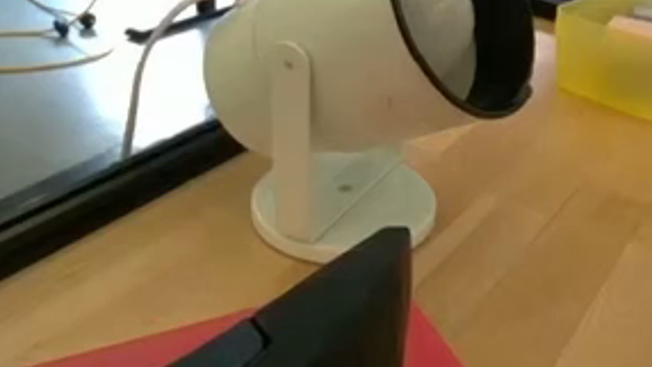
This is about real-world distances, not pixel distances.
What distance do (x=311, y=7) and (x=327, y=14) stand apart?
1.1 cm

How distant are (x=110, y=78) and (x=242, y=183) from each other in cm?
244.9

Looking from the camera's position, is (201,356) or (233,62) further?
(233,62)

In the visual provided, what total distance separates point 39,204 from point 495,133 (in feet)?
0.971

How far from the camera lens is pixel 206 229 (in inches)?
16.80

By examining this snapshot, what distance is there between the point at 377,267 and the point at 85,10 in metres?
3.455

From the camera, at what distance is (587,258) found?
40.3 centimetres

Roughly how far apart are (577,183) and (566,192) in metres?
0.016

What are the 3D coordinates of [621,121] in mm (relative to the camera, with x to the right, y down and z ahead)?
(236, -48, 559)

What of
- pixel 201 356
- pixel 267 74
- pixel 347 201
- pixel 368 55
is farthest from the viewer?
pixel 347 201

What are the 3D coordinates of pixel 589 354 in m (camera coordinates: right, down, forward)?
(0.125, 0.082, 0.339)

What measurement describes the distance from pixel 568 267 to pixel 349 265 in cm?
33.3

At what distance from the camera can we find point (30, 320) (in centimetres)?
36.6

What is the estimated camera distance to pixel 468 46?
1.191ft

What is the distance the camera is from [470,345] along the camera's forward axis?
345 mm

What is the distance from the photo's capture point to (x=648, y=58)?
0.523 meters

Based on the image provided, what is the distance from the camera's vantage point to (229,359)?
71 mm

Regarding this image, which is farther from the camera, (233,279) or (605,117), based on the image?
(605,117)

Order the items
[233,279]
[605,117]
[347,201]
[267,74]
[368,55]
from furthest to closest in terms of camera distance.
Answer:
[605,117] → [347,201] → [233,279] → [267,74] → [368,55]

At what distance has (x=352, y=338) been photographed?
78 millimetres

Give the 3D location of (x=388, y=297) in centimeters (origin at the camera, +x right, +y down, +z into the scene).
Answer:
(0.8, 1.4, 9.0)

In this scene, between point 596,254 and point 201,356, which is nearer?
point 201,356

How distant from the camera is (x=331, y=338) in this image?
74 mm
